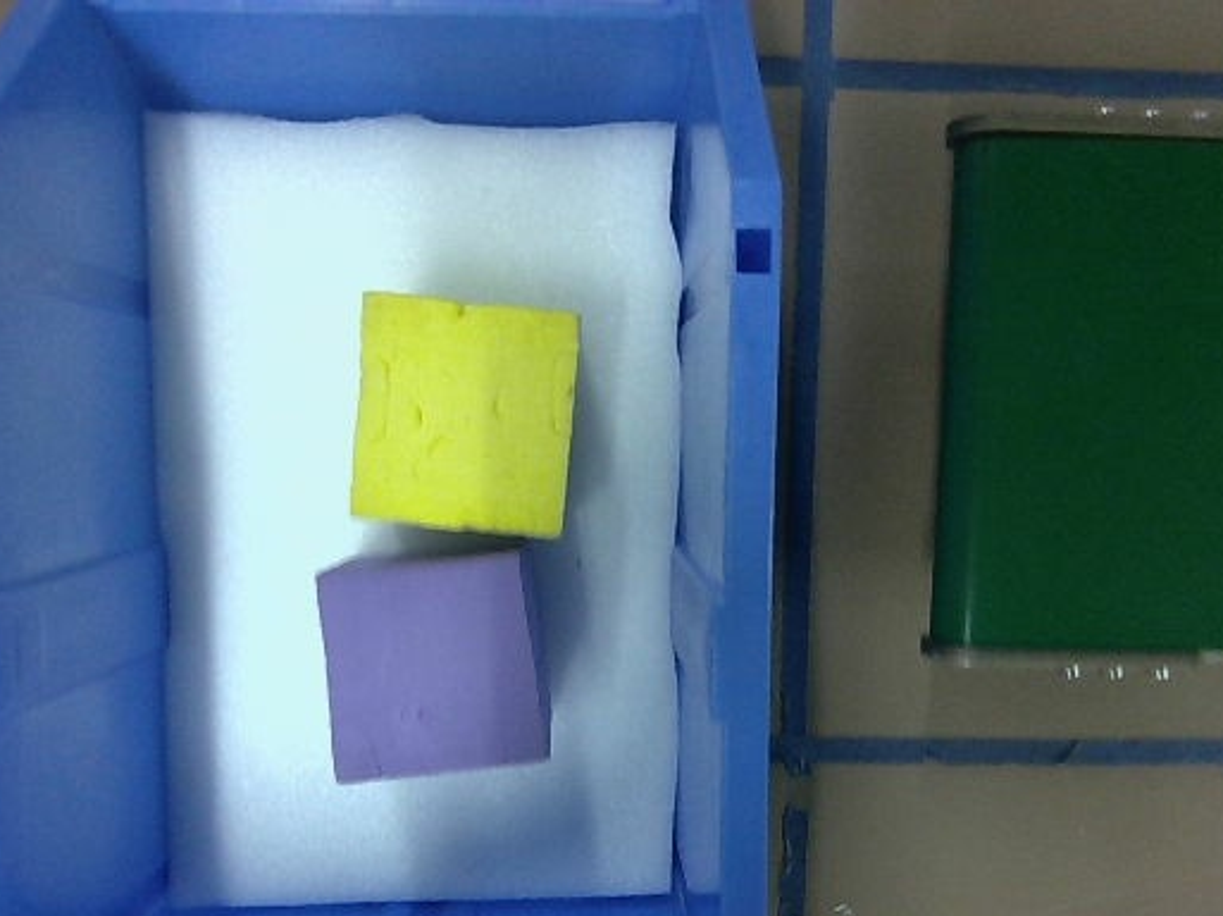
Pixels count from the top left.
The physical width of the yellow foam block at (x=463, y=418) comes out to 2.3 inches.
The estimated width of the purple block at (x=432, y=650) is 2.3 inches.
From where the picture was taken, the yellow foam block at (x=463, y=418) is about 12.0 inches away.
In this image, the depth of the purple block at (x=432, y=650) is roughly 12.2 inches.
